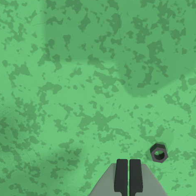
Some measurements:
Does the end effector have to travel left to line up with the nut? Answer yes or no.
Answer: no
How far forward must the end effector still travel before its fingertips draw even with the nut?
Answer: about 7.3 centimetres
